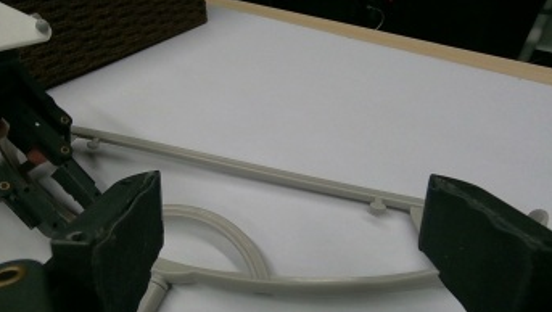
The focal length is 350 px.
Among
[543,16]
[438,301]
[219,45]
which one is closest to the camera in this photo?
[438,301]

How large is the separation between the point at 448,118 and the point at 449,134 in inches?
0.99

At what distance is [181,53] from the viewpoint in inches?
17.92

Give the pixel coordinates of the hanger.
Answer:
[238, 168]

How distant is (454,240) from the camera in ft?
0.287

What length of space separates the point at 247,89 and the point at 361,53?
0.513ft

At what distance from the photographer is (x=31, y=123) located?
22.3 centimetres

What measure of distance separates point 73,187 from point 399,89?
313 mm

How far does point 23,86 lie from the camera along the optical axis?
22.5cm

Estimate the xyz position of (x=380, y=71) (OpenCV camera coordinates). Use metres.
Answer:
(0.116, -0.094, 0.400)

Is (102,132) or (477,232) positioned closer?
(477,232)

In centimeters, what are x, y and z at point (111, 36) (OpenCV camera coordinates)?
(-20.1, -14.7, 41.9)

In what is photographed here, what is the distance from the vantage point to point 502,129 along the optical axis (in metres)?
0.312

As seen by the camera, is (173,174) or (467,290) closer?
(467,290)

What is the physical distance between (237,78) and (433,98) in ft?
0.678

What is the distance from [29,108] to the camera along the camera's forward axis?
227 mm

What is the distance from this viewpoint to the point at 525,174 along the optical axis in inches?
10.57

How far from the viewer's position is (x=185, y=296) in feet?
0.646
